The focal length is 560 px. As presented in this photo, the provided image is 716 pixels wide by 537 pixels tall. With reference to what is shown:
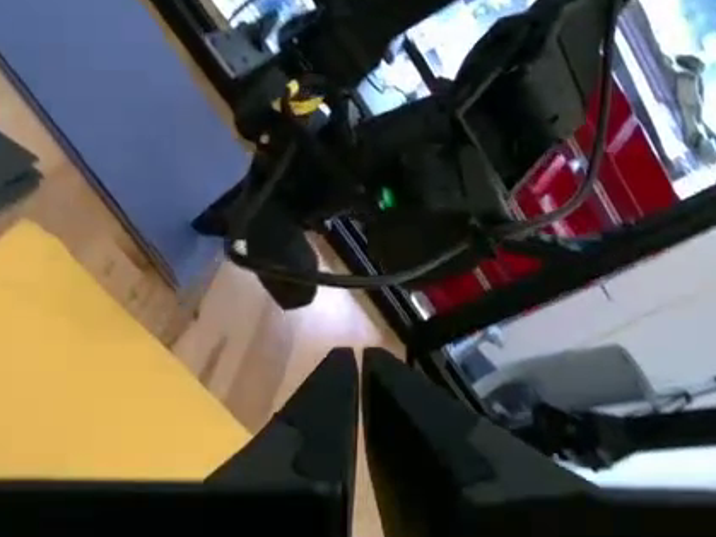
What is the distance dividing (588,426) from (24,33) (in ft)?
2.520

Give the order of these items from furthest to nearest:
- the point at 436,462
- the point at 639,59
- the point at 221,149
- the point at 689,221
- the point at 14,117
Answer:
the point at 639,59, the point at 689,221, the point at 221,149, the point at 14,117, the point at 436,462

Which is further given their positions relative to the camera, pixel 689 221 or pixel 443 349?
pixel 443 349

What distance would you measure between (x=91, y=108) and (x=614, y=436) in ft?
2.400

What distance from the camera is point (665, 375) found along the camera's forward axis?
3.069 metres

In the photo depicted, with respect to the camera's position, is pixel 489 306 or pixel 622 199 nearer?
pixel 489 306

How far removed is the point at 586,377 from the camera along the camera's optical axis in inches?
79.94

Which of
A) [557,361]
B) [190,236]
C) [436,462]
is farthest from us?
[557,361]

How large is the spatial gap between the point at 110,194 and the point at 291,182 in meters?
0.123

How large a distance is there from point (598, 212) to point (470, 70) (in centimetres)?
262.8

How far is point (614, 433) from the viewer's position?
0.765 metres

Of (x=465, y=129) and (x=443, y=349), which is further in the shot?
(x=443, y=349)

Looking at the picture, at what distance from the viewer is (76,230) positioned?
1.038ft

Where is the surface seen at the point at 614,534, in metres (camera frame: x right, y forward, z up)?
(0.016, 0.037, -0.017)

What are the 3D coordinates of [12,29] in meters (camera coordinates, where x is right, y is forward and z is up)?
(-0.231, 0.344, 0.160)

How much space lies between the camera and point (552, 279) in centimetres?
66.2

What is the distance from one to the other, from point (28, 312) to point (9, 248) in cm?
3.6

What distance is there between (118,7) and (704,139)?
2.693 m

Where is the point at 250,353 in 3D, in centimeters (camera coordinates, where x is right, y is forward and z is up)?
(-8.4, 42.0, -6.5)

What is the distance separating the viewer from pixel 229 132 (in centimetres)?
56.7

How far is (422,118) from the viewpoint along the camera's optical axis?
34.0 cm

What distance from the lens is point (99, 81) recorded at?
40.5 centimetres

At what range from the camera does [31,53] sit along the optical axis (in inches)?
13.79
